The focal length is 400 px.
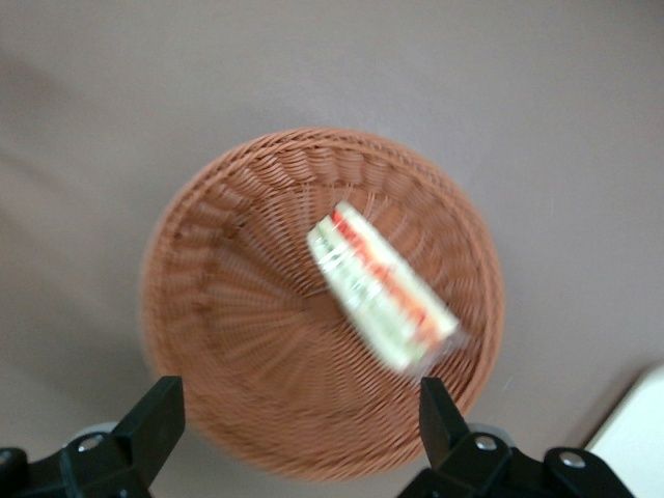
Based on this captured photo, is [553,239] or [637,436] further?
[637,436]

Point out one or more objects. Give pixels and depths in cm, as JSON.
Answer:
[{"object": "sandwich", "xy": [381, 286], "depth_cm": 26.9}, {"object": "basket", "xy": [249, 310], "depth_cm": 36.8}]

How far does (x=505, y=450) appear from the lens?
0.101 m

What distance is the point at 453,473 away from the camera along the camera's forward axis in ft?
0.297

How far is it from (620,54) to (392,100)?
0.192 meters

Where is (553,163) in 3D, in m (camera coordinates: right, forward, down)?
(0.191, 0.350, -0.080)

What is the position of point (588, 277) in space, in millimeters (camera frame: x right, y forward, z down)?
(232, 366, 21)

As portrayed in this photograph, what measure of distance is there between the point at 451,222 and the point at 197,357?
24.7 cm

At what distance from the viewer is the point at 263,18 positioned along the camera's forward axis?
1.113 feet

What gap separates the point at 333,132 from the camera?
30.3cm

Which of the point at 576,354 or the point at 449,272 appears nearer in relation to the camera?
the point at 449,272

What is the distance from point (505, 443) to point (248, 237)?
0.290 m

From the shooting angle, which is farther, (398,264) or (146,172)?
(146,172)

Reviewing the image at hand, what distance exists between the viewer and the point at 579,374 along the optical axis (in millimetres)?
381

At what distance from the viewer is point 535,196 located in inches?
13.99

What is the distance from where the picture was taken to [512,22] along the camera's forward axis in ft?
1.093

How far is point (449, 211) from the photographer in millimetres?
315

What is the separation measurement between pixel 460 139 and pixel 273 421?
0.986 feet
